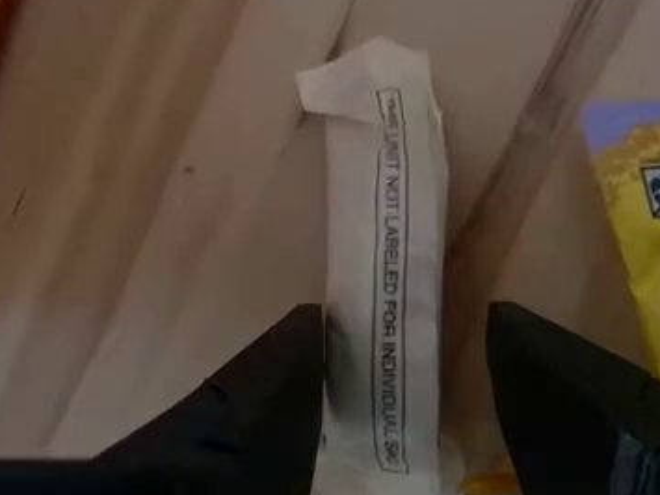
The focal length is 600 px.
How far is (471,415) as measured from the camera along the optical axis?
11.1 cm

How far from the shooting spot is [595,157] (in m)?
0.10

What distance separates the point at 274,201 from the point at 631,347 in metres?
0.07

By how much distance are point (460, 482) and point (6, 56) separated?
0.442 ft

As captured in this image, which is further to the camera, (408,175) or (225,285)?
(225,285)

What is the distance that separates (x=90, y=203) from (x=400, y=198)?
0.234 feet

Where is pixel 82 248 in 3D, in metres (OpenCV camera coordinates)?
(-0.055, 0.000, 0.134)

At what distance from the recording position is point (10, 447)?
0.14 m

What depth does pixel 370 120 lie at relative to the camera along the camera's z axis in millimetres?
109

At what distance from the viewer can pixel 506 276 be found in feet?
0.36

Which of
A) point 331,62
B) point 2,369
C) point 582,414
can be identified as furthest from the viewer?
point 2,369

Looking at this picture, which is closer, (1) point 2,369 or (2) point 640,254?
(2) point 640,254

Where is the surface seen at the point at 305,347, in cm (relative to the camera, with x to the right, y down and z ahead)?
(-0.3, 1.4, 8.7)

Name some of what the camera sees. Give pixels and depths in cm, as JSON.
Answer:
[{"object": "pale printed bar", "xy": [380, 261], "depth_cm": 10.5}]

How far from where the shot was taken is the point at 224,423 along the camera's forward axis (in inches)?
2.56

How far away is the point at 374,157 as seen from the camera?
0.349 feet

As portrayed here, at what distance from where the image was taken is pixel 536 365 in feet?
0.27
